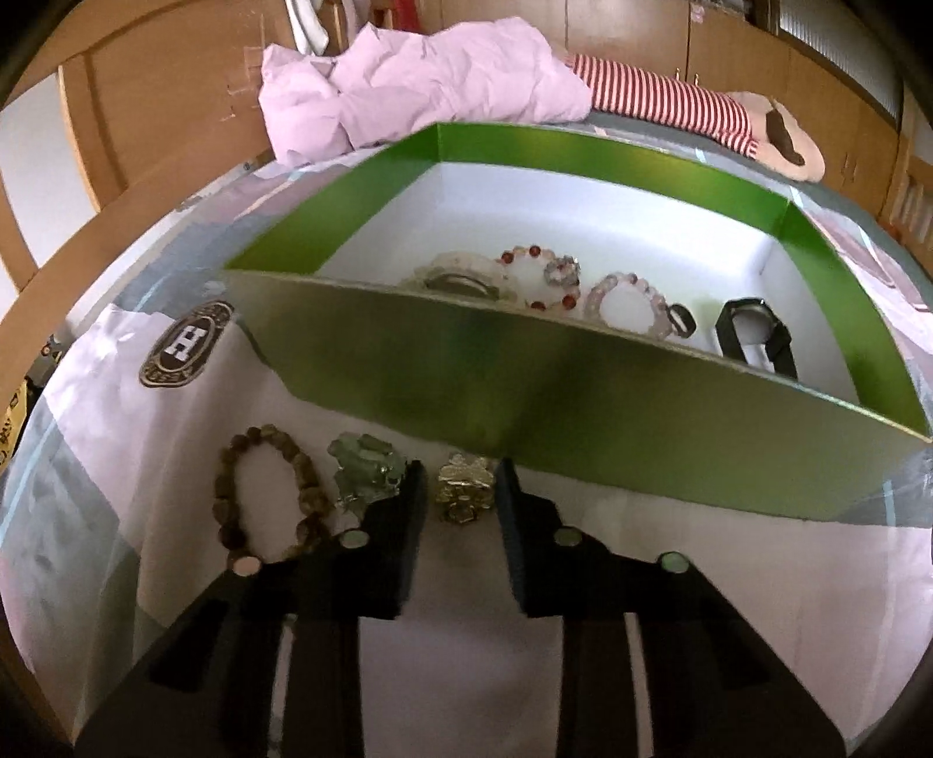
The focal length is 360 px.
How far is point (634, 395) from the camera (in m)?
0.081
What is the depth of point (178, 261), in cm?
27.0
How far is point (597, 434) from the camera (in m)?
0.099
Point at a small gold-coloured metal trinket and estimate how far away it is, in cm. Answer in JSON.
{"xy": [465, 486], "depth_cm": 11.7}
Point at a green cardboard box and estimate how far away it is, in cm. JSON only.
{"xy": [525, 379], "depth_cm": 9.0}
